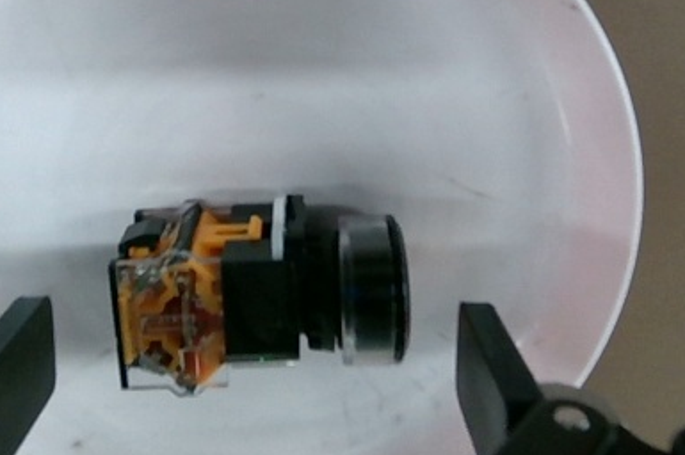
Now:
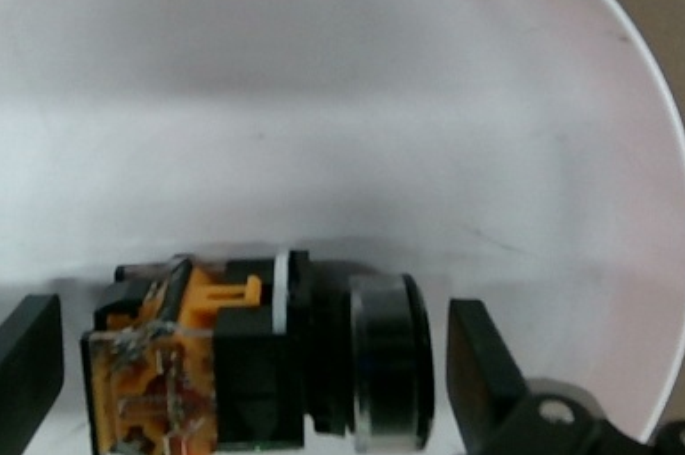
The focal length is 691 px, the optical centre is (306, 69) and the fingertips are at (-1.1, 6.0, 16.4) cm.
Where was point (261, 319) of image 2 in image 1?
[262, 249]
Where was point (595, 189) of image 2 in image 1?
[553, 143]
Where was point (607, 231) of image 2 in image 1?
[564, 180]
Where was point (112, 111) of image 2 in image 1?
[131, 74]
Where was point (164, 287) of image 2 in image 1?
[178, 225]
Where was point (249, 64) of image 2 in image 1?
[250, 33]
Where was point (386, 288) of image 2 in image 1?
[371, 226]
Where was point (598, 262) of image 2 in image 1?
[556, 207]
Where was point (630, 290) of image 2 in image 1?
[583, 231]
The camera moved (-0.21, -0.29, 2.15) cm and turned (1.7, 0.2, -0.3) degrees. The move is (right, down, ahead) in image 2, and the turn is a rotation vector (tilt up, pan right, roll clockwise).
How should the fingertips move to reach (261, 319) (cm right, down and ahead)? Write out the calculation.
Match in image 1: (262, 249)
Lens distortion: small
Corrected for the turn = (262, 249) rotated by (-1.7, -0.2, 0.3) degrees = (258, 271)
Disparity in y = 271 − 319 = -48 px
Pixels from centre = 271 − 69 = 202 px
Depth = (focal length × move down − pixels from centre × move ahead) / disparity = (691 × (-0.29) − 202 × 2.15) / (-48) = (-200.39 − 434.3) / (-48) = -634.69 / (-48) = 13.2 cm
Right of the camera = (x − centre x) × depth / focal length = (261 − 306) × 13.2 / 691 = -0.9 cm
Down from the camera = (y − centre y) × depth / focal length = (319 − 69) × 13.2 / 691 = 4.8 cm
Offset = (right, down, depth) − fingertips = (-0.9, 4.8, 13.2) − (-1.1, 6.0, 16.4) = (0.2, -1.2, -3.2) cm
Between the fingers? maybe
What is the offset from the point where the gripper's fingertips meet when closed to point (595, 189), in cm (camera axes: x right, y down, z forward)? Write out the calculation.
Match in image 1: (553, 143)
Lens distortion: small
Corrected for the turn = (553, 143) rotated by (-1.7, -0.2, 0.3) degrees = (551, 165)
Disparity in x = 551 − 595 = -44 px
Pixels from centre = 551 − 306 = 245 px
Depth = (focal length × move right − pixels from centre × move ahead) / disparity = (691 × (-0.21) − 245 × 2.15) / (-44) = (-145.11 − 526.75) / (-44) = -671.86 / (-44) = 15.3 cm
Right of the camera = (x − centre x) × depth / focal length = (595 − 306) × 15.3 / 691 = 6.4 cm
Down from the camera = (y − centre y) × depth / focal length = (189 − 69) × 15.3 / 691 = 2.7 cm
Offset = (right, down, depth) − fingertips = (6.4, 2.7, 15.3) − (-1.1, 6.0, 16.4) = (7.5, -3.3, -1.1) cm
Between the fingers? no
